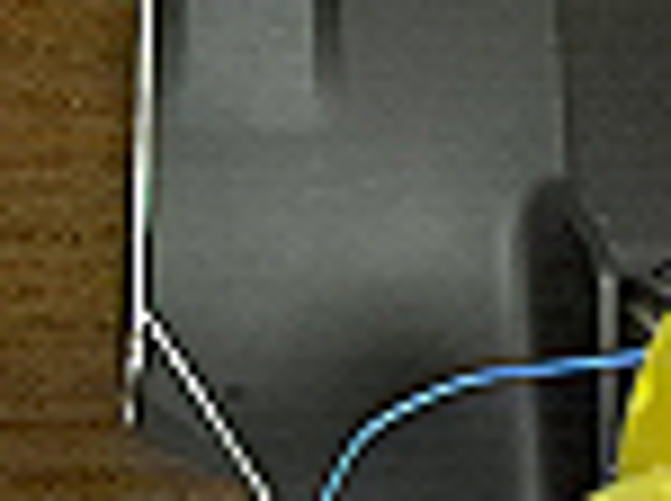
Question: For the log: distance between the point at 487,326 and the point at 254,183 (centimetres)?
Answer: 14.5 cm

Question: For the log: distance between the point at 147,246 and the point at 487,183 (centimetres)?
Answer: 18.2 cm

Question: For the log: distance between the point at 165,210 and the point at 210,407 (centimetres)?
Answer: 10.2 cm

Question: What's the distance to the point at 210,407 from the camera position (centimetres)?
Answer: 41.7 cm

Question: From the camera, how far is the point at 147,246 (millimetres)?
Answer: 425 mm

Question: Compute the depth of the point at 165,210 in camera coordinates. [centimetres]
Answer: 42.7 cm

